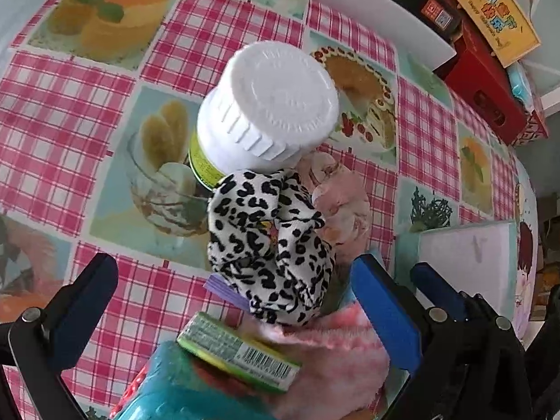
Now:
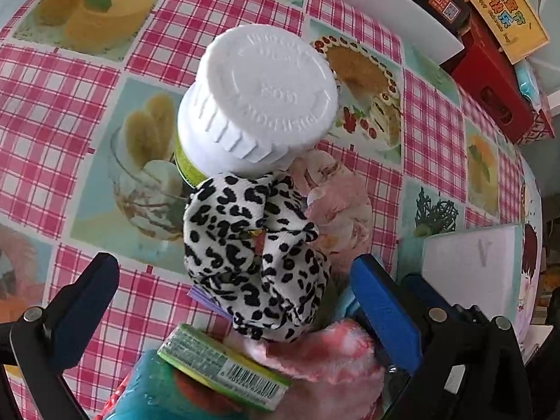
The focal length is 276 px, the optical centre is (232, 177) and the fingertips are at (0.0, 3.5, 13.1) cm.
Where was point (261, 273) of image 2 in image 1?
[276, 257]
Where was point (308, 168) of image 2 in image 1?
[312, 168]
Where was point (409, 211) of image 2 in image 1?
[404, 209]
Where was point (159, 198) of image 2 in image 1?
[174, 197]
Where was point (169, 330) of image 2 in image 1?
[184, 321]
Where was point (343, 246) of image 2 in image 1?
[346, 238]
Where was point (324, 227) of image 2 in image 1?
[328, 219]
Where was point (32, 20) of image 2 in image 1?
[46, 28]
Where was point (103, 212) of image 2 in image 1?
[121, 210]
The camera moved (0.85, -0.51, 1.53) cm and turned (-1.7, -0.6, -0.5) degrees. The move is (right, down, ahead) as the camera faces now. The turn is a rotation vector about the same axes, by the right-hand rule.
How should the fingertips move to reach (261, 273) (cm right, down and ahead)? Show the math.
Match in image 1: (276, 257)
Lens distortion: small
Without the rotation = (276, 257) rotated by (1.7, 0.6, 0.5) degrees = (278, 249)
Parallax in y = 249 - 273 = -24 px
Pixels from centre = 249 - 177 = 72 px
Depth = (focal length × move down - pixels from centre × move ahead) / parallax = (276 × (-0.51) - 72 × 1.53) / (-24) = (-140.76 - 110.16) / (-24) = -250.92 / (-24) = 10.5 cm
Right of the camera = (x - centre x) × depth / focal length = (261 - 232) × 10.5 / 276 = 1.1 cm
Down from the camera = (y - centre y) × depth / focal length = (273 - 177) × 10.5 / 276 = 3.7 cm
Offset = (right, down, depth) - fingertips = (1.1, 3.7, 10.5) - (0.0, 3.5, 13.1) = (1.1, 0.2, -2.6) cm
Between the fingers? maybe
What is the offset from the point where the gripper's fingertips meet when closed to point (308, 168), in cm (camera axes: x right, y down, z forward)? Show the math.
Match in image 1: (312, 168)
Lens distortion: small
Without the rotation = (312, 168) rotated by (1.7, 0.6, 0.5) degrees = (315, 160)
Parallax in y = 160 - 168 = -8 px, too small to triangulate
Estimated depth ≈ 15.2 cm
Right of the camera = (x - centre x) × depth / focal length = (308 - 232) × 15.2 / 276 = 4.2 cm
Down from the camera = (y - centre y) × depth / focal length = (168 - 177) × 15.2 / 276 = -0.5 cm
Offset = (right, down, depth) - fingertips = (4.2, -0.5, 15.2) - (0.0, 3.5, 13.1) = (4.2, -4.0, 2.1) cm
Between the fingers? no
